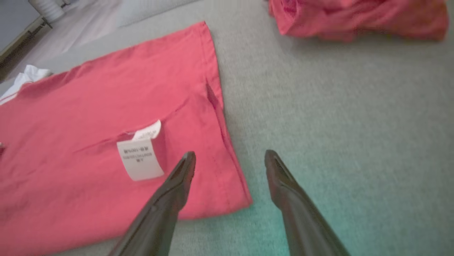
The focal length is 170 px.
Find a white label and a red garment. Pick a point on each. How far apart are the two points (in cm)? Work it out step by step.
White label: pixel (136, 150), depth ≈ 12.4 cm
Red garment: pixel (73, 200), depth ≈ 14.5 cm
Offset across the image ≈ 8.0 cm
Depth offset = 14.5 - 12.4 = 2.1 cm
Straight-line distance = sqrt(offset across the image^2 + depth offset^2) = sqrt(8.0^2 + 2.1^2) = 8.3 cm
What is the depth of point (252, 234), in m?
0.11
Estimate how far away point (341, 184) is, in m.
0.11
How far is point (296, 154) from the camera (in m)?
0.13
